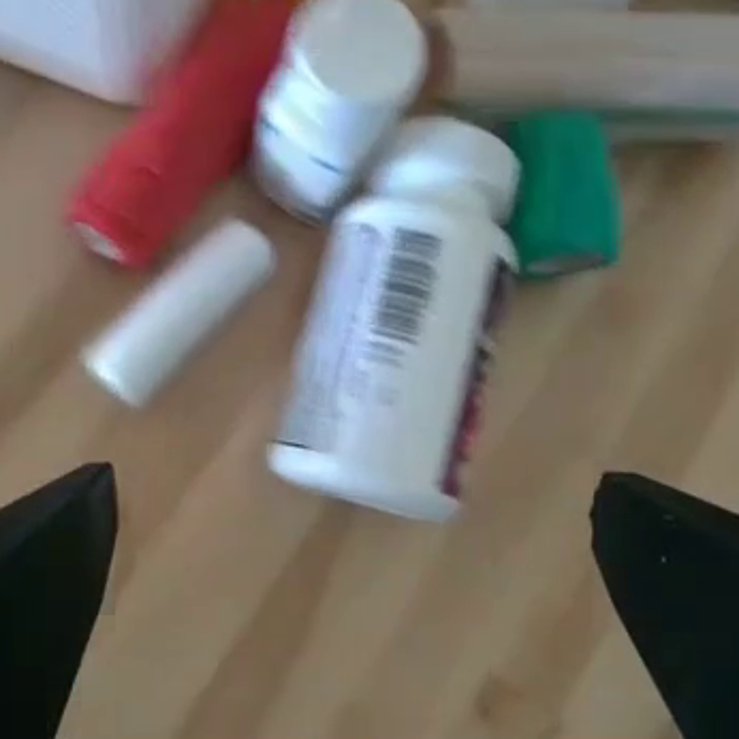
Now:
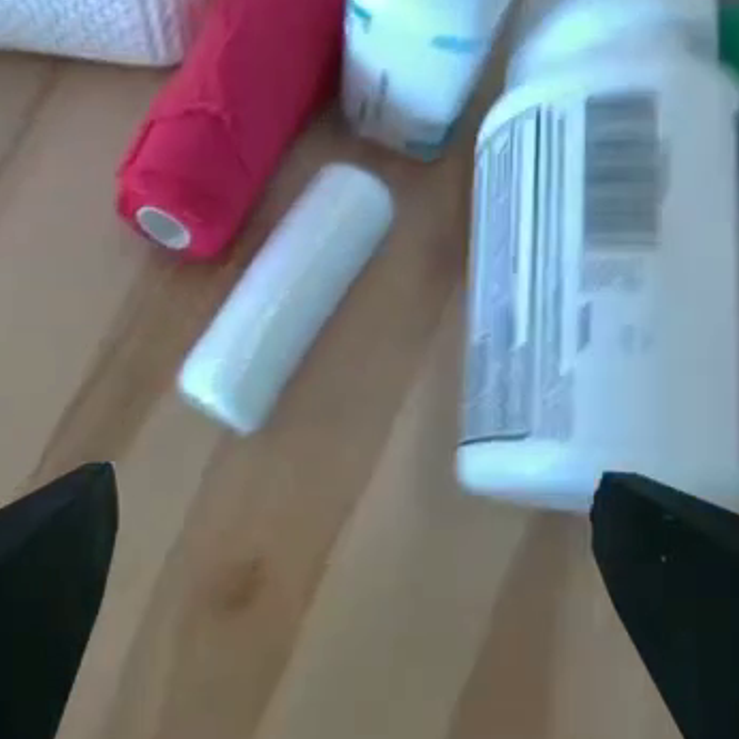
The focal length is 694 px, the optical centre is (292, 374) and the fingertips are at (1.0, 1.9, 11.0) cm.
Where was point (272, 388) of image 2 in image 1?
[159, 379]
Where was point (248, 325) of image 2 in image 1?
[148, 332]
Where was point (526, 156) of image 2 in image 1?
[353, 257]
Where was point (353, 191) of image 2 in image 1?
[244, 244]
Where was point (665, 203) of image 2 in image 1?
[428, 317]
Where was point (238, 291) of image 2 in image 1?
[144, 303]
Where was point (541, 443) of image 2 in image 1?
[318, 453]
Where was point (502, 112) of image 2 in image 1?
[353, 213]
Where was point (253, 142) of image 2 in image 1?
[179, 192]
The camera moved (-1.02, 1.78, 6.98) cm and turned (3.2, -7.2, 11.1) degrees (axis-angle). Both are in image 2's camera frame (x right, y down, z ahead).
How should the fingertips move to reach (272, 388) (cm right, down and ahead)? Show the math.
Match in image 1: (159, 379)
Lens distortion: small
Without the rotation = (159, 379) rotated by (-3.2, 7.2, -11.1) degrees = (254, 434)
Shift in y = 434 - 388 = 46 px
Pixels from centre = 434 - 374 = 60 px
Depth = (focal length * move down - pixels from centre * move ahead) / shift = (694 * 1.78 - 60 * 6.98) / 46 = (1235.32 - 418.8) / 46 = 816.52 / 46 = 17.8 cm
Right of the camera = (x - centre x) * depth / focal length = (272 - 292) * 17.8 / 694 = -0.5 cm
Down from the camera = (y - centre y) * depth / focal length = (388 - 374) * 17.8 / 694 = 0.4 cm
Offset = (right, down, depth) - fingertips = (-0.5, 0.4, 17.8) - (1.0, 1.9, 11.0) = (-1.5, -1.5, 6.8) cm
Between the fingers? no
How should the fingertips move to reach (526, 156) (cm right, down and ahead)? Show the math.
Match in image 1: (353, 257)
Lens distortion: small
Without the rotation = (353, 257) rotated by (-3.2, 7.2, -11.1) degrees = (421, 277)
Shift in y = 277 - 156 = 121 px
Pixels from centre = 277 - 374 = -97 px
Depth = (focal length * move down - pixels from centre * move ahead) / shift = (694 * 1.78 - (-97) * 6.98) / 121 = (1235.32 - (-677.06)) / 121 = 1912.38 / 121 = 15.8 cm
Right of the camera = (x - centre x) * depth / focal length = (526 - 292) * 15.8 / 694 = 5.3 cm
Down from the camera = (y - centre y) * depth / focal length = (156 - 374) * 15.8 / 694 = -5.0 cm
Offset = (right, down, depth) - fingertips = (5.3, -5.0, 15.8) - (1.0, 1.9, 11.0) = (4.3, -6.9, 4.8) cm
Between the fingers? no
